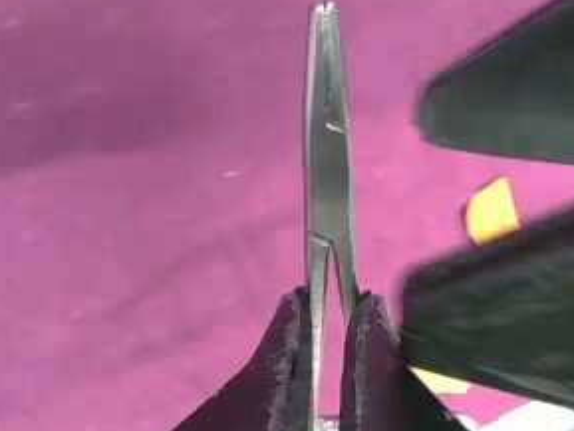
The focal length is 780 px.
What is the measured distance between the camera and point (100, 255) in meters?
0.197

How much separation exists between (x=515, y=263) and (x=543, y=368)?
0.018 meters

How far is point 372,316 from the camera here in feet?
0.413

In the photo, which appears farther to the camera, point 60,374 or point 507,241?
point 60,374

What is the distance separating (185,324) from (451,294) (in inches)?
5.42

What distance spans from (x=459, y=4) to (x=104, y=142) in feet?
0.332

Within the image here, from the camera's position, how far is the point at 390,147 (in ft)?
0.731

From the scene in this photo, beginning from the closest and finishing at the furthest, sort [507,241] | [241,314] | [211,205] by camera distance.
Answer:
1. [507,241]
2. [211,205]
3. [241,314]

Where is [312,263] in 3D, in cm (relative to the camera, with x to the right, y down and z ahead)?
(0.5, 0.8, 13.4)

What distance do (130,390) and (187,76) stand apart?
93 mm

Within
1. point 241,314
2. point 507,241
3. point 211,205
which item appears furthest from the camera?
point 241,314

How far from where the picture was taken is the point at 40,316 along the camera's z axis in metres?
0.198

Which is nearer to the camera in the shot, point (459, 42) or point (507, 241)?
point (507, 241)

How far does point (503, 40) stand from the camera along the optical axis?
0.424 feet

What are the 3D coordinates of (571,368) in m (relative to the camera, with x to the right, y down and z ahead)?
(0.036, 0.020, 0.096)

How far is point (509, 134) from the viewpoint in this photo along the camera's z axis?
5.46 inches

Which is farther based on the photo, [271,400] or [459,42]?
[459,42]

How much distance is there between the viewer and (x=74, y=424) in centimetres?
22.1

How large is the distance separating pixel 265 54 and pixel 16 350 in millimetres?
94

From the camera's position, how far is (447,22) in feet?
0.685

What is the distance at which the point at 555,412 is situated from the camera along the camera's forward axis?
1.198 feet

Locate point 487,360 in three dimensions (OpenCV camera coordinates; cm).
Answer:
(2.6, 1.9, 9.9)
